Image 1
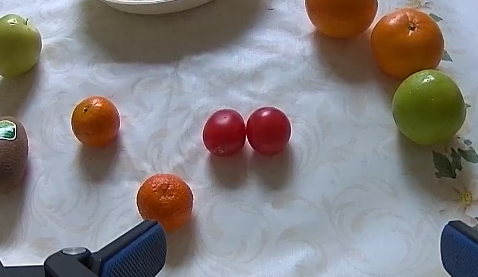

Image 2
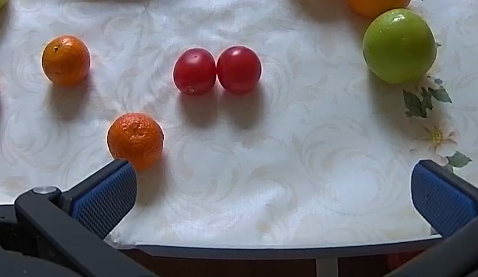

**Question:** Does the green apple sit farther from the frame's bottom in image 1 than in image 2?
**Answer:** No

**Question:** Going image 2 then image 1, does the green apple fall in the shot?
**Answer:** Yes

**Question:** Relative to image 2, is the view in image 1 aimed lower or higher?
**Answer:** Higher

